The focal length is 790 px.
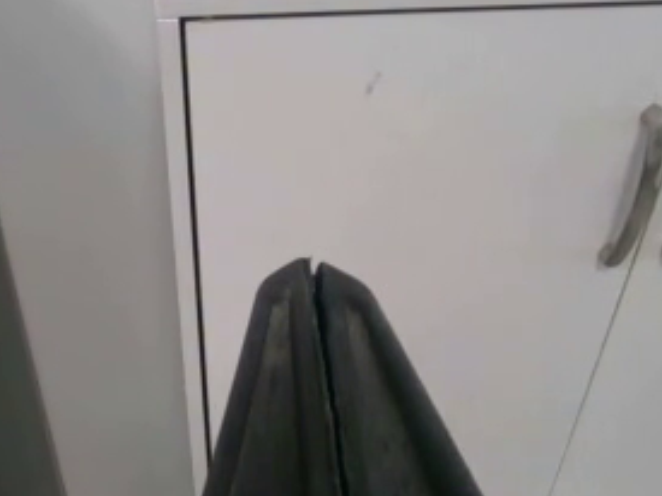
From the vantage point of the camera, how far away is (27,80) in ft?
1.48

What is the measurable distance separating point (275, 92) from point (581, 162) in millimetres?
120

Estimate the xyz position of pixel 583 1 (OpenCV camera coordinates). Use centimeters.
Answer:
(8.0, -7.9, 27.1)

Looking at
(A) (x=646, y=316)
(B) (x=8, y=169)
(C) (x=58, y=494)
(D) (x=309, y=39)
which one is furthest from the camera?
(C) (x=58, y=494)

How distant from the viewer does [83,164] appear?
489 mm

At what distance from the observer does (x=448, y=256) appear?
32.1 centimetres

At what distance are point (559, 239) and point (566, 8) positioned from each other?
0.09 meters

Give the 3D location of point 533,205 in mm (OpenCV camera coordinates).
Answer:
(77, -15, 316)

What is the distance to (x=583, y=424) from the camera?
399mm

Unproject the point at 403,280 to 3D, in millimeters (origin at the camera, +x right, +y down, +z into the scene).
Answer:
(28, 14, 324)

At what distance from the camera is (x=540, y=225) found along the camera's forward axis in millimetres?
322

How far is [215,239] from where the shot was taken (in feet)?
0.97

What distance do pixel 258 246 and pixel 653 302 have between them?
18.0 cm

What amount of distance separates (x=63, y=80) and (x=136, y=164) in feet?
0.22

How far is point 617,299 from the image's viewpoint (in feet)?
1.16

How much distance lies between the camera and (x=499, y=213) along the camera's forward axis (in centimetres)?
31.4

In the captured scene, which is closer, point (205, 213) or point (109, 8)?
point (205, 213)

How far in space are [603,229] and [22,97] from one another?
12.90 inches

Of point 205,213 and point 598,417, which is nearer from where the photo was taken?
point 205,213

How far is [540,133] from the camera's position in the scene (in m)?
0.30

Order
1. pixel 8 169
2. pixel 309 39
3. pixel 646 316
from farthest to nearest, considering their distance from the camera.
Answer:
pixel 8 169 > pixel 646 316 > pixel 309 39

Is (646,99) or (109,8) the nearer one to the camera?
(646,99)

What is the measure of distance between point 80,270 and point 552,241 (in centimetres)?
33.3
